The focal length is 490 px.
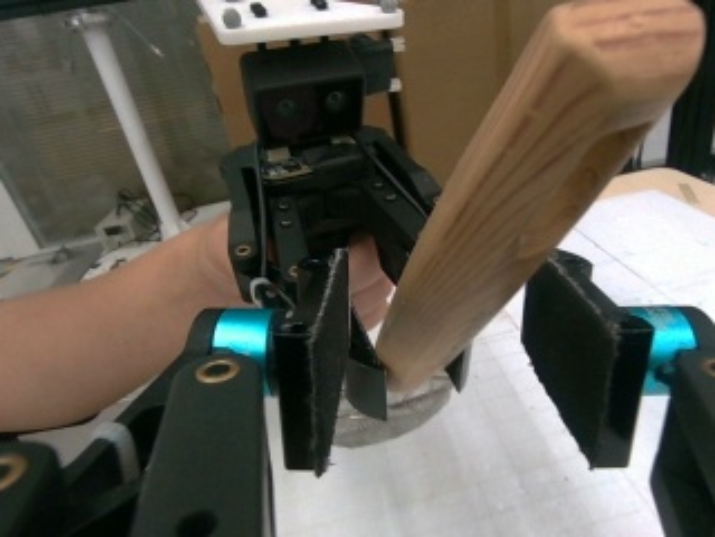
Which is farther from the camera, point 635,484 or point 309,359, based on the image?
point 635,484

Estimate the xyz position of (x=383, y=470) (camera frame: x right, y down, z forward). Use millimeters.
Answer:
(16, 122, 291)

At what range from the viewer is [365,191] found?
189mm

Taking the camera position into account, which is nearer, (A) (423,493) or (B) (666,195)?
(A) (423,493)

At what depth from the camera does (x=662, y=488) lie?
7.0 cm

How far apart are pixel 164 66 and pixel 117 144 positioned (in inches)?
18.50

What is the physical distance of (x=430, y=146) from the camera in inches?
68.42

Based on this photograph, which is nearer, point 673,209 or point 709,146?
point 673,209

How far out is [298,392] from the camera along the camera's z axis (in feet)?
0.252

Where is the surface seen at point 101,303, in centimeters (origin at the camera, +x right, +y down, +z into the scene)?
(-15.6, 2.1, 30.6)

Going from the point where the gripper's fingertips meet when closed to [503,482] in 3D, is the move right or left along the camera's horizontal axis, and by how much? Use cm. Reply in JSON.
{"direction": "right", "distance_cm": 6.6}

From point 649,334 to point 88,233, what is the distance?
3068mm

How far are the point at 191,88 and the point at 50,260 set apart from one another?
3.968ft

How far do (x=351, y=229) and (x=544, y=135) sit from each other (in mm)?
154

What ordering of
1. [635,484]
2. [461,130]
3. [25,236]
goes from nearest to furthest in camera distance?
[635,484], [461,130], [25,236]

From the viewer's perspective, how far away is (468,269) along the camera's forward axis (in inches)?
3.67

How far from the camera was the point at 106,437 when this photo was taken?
0.067m

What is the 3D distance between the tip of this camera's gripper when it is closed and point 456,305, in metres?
0.011

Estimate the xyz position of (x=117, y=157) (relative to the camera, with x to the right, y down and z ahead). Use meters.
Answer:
(-1.234, -0.572, 2.581)

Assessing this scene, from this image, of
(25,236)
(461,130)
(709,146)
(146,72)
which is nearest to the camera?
(709,146)

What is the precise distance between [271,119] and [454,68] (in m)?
1.635

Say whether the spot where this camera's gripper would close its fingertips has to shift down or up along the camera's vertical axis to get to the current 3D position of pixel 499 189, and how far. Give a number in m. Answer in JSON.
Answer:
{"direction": "up", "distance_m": 0.017}

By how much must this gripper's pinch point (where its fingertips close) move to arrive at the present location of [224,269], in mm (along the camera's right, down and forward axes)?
(-83, -6, 138)

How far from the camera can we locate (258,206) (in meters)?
0.188

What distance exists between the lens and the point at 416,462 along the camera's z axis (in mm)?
291

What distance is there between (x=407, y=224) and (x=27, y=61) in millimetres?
2815

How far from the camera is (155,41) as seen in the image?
2372 millimetres
